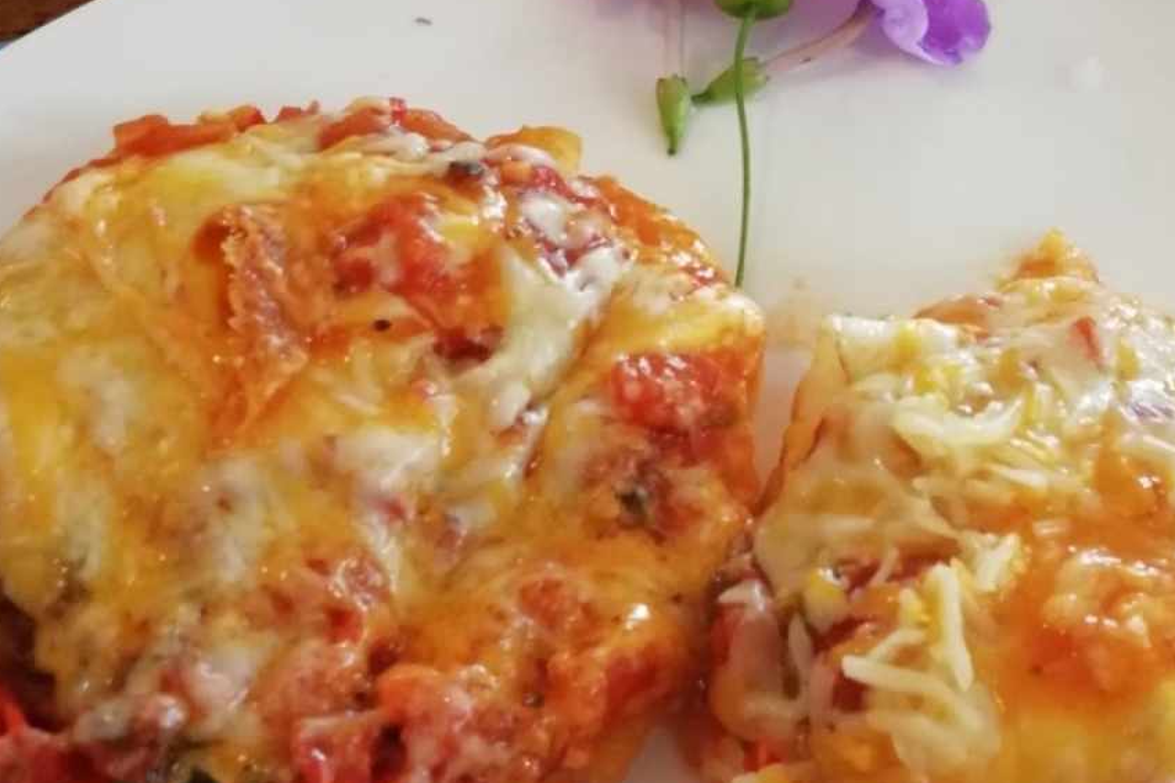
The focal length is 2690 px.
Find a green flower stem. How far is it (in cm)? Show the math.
Pixel: (743, 135)
Endpoints: (739, 284), (743, 18)
Apparent span = √((743 − 739)² + (284 − 18)²) = 266 px
Real span ≈ 3.7 cm
Distance = focal length × real span ÷ apparent span = 2690 × 3.7 ÷ 266 = 37.4 cm
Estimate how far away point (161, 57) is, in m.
0.369
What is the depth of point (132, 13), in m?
0.372
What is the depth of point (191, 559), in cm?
30.1
